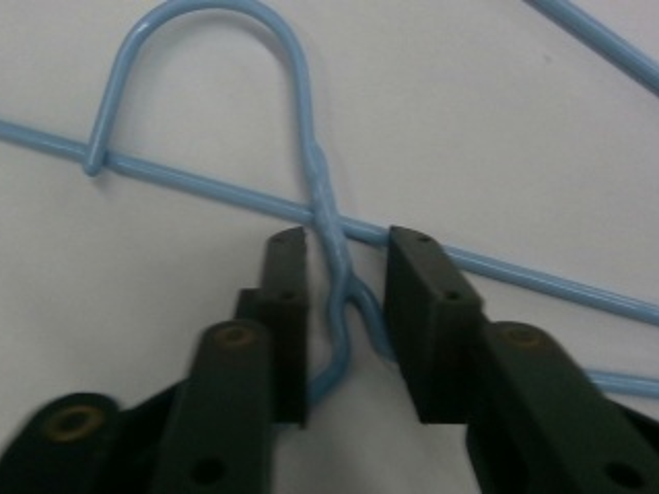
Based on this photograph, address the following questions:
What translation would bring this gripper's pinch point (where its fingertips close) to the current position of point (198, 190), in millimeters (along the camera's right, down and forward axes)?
(-36, -23, 0)

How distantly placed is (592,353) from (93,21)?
0.508 feet

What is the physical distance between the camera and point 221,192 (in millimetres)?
112

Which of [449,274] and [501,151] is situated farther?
[501,151]

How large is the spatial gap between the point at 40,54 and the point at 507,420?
0.454ft

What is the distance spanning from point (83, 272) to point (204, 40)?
69 mm

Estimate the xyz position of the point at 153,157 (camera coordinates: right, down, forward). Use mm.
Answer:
(-46, -23, 114)

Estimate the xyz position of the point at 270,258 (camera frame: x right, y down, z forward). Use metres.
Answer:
(-0.011, 0.002, 0.083)

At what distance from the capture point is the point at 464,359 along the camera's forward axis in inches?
2.79

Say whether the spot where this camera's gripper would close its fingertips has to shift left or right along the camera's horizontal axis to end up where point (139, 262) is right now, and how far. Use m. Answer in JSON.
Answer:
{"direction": "left", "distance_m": 0.051}

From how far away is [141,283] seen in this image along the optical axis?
0.361ft

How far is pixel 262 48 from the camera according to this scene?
4.65 inches

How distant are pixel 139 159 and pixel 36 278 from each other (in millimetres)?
40

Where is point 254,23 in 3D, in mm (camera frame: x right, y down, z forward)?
(-20, -60, 119)

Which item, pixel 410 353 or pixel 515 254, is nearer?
pixel 410 353

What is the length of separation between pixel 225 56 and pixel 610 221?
0.353ft

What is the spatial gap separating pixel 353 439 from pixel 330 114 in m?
0.081

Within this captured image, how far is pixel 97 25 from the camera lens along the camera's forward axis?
11.8 centimetres

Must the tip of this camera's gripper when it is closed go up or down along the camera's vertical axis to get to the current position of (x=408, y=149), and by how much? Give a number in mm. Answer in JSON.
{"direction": "up", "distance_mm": 34}

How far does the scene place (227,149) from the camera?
4.51 inches

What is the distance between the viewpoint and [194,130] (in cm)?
11.5

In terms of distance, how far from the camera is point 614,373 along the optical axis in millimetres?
111

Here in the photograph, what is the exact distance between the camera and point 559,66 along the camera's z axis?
0.120 meters

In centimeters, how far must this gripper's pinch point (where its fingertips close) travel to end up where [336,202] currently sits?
2.0
